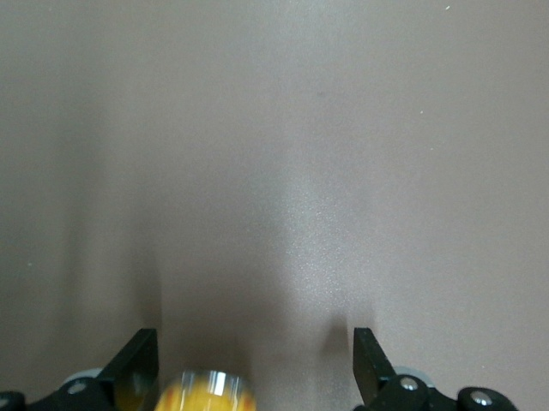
sideways + vertical offset from gripper axis to the car
18 millimetres left; 10 millimetres down
